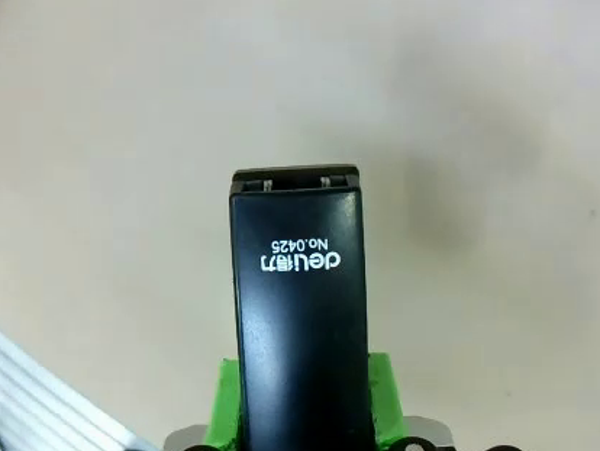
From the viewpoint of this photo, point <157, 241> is 27.0 cm away.
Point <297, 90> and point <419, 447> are 17.0 cm apart.
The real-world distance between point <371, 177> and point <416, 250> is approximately 3.9 cm.
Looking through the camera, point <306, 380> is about 10.9 cm away.
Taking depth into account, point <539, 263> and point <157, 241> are 19.1 cm apart.
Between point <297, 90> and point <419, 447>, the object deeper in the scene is point <297, 90>.
